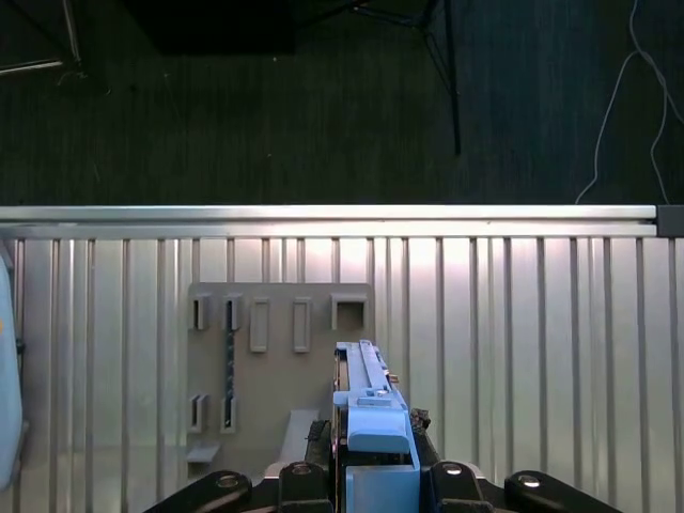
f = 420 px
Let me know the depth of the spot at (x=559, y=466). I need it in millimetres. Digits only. 485
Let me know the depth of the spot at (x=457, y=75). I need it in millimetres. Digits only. 1303
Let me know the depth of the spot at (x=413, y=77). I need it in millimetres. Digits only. 1297
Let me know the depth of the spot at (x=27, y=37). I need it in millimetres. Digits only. 1240
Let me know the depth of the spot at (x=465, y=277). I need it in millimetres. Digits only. 486
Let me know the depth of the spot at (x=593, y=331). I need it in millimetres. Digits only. 488
